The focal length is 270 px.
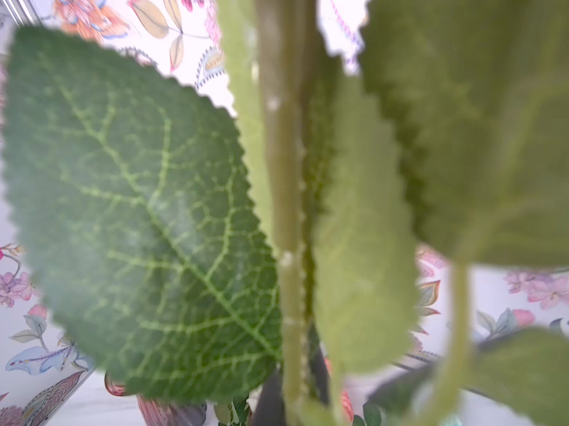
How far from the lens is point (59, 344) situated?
0.69 m

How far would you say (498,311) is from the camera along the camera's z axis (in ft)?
1.43

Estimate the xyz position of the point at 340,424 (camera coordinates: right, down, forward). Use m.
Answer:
(0.013, 0.046, 0.062)

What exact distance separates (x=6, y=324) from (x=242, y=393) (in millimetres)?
796

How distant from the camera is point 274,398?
0.07 meters

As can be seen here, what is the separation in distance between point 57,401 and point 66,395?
0.03 meters

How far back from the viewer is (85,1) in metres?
0.47

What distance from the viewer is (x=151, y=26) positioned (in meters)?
0.44

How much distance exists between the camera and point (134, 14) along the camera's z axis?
441mm

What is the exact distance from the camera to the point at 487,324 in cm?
45.7

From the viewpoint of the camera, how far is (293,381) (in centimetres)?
7.3

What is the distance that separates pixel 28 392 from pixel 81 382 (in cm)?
10.1

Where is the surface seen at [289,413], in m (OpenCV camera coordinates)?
(0.001, 0.047, 0.068)

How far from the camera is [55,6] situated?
0.50 metres

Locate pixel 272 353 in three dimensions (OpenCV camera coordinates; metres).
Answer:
(-0.004, 0.042, 0.086)
